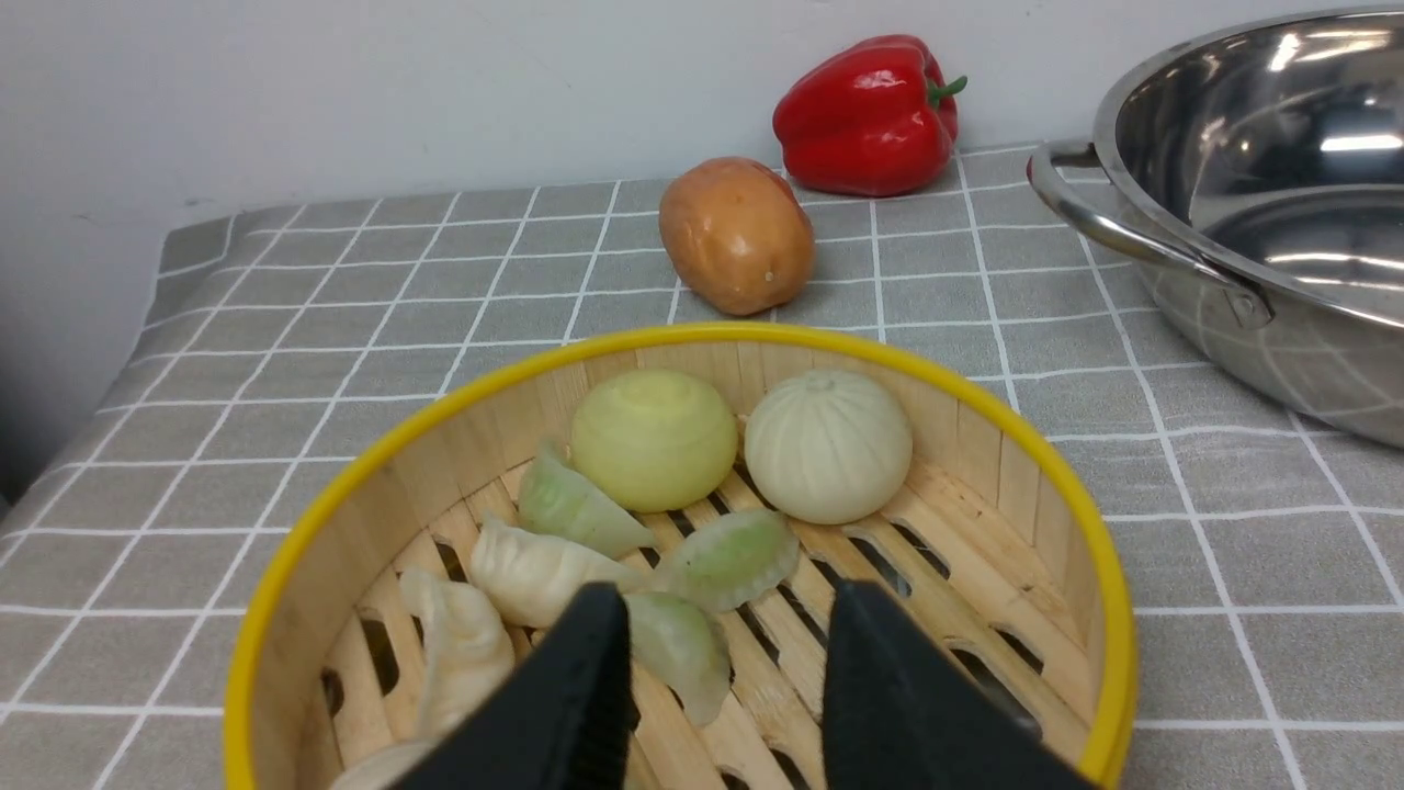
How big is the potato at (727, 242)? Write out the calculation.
True size ≈ 6.0 cm
Opposite edges: (677, 272), (796, 201)
Apparent size = √((796 - 677)² + (272 - 201)²) = 139 px
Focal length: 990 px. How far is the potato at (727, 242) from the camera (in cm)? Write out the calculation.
Distance = focal length × true size / apparent size = 990 × 6.0 / 139 = 42.7 cm
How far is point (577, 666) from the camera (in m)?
0.092
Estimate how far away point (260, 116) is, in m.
0.559
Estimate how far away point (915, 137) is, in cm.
47.7
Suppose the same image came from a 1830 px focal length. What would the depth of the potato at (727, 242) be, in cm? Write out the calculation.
Distance = focal length × true size / apparent size = 1830 × 6.0 / 139 = 79.0 cm
